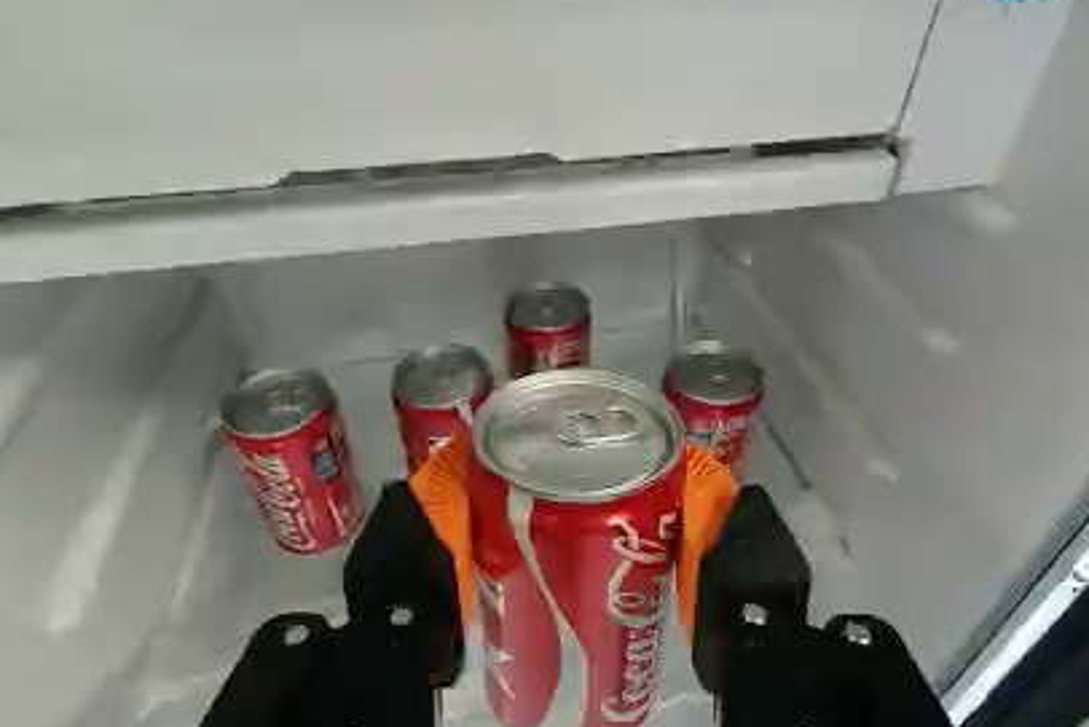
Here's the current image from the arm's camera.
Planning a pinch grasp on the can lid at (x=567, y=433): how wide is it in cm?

5.1 cm wide.

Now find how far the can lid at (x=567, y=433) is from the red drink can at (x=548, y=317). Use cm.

Looks like 25.1 cm.

